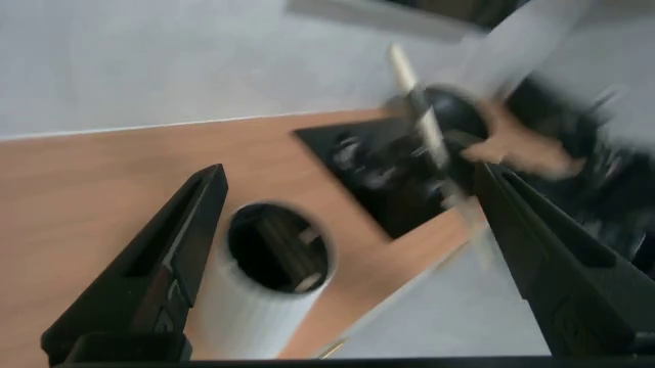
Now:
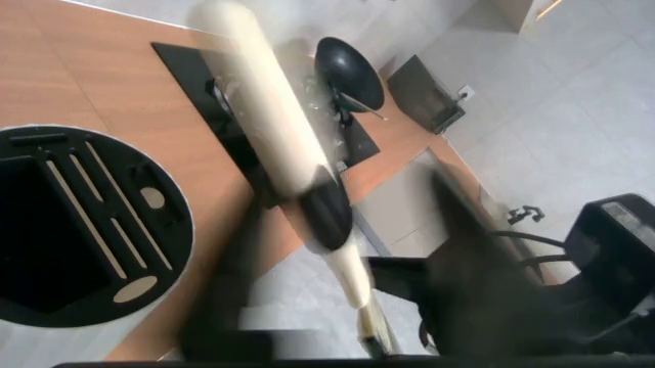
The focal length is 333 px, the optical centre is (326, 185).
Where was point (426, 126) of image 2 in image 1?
[561, 138]
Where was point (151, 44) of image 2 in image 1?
[295, 131]
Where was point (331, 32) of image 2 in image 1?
[430, 80]
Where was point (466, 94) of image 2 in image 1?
[608, 93]
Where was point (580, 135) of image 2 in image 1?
out of view
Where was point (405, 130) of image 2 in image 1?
[533, 148]
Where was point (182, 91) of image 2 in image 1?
[318, 160]
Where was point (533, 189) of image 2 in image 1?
out of view
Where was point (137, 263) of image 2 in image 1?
[305, 270]
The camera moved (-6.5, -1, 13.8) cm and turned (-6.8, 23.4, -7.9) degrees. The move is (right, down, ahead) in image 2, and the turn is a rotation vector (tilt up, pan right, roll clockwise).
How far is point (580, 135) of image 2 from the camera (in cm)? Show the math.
Same point in image 1: out of view, so can't triangulate
Depth by eye ≈ 161.0 cm
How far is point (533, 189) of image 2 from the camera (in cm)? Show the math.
Same point in image 1: out of view, so can't triangulate
Depth by eye ≈ 174.7 cm
